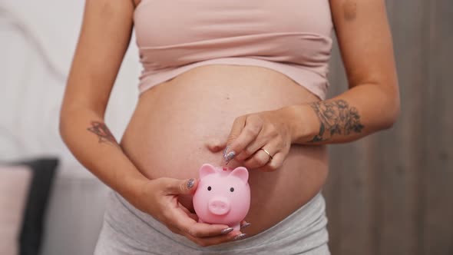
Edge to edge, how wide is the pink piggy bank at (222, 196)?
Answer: around 3.3 in
